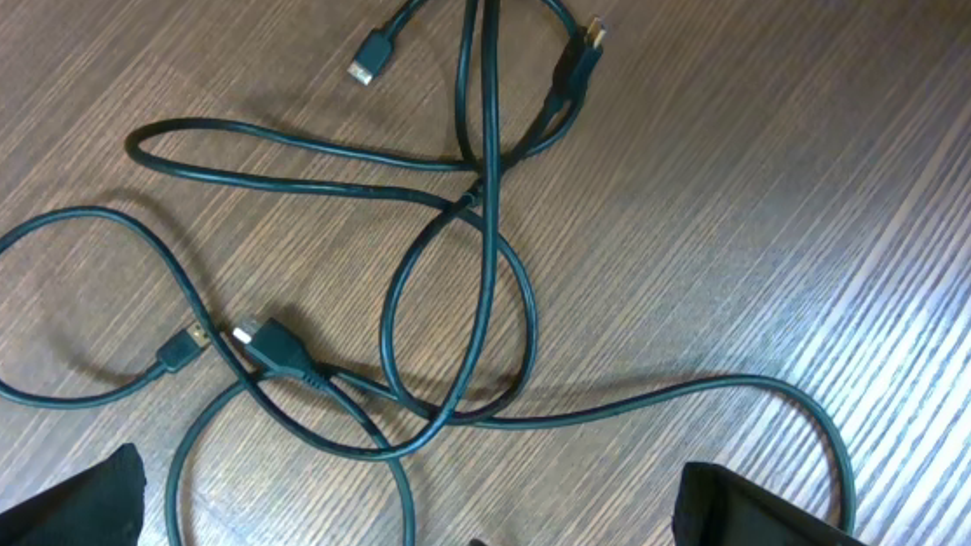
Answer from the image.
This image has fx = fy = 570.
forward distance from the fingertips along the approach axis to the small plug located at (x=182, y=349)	174 millimeters
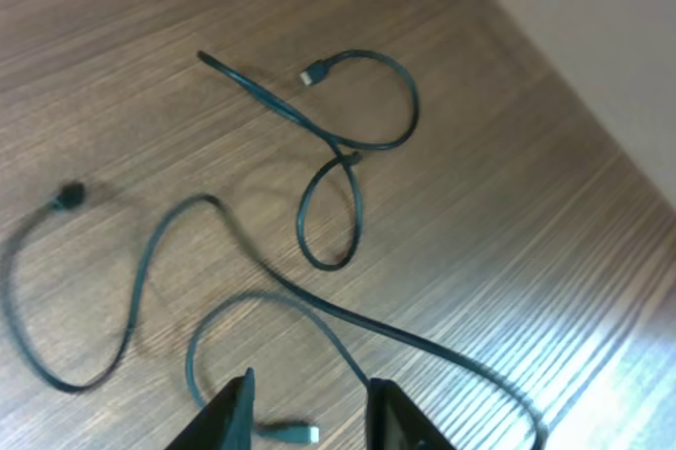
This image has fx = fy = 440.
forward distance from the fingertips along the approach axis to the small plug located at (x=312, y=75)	377 millimeters
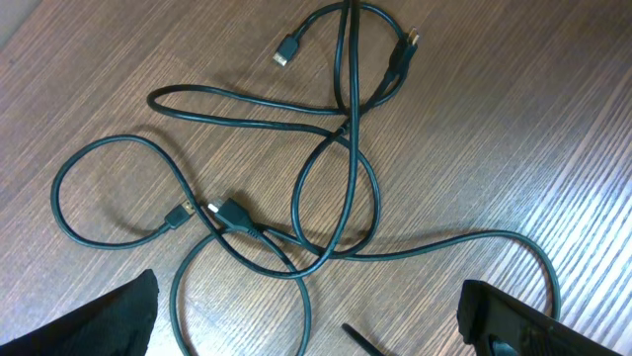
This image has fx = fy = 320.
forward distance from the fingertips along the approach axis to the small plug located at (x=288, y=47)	251 millimeters
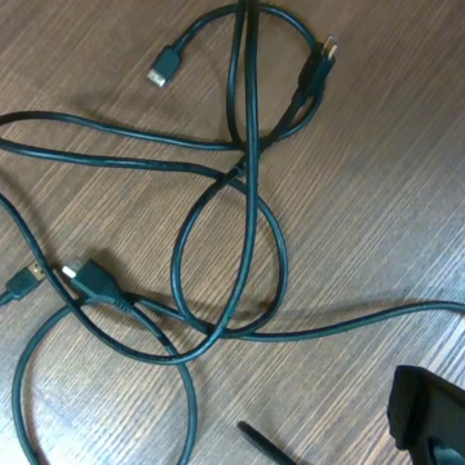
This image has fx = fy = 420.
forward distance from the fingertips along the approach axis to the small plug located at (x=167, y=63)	250 millimeters
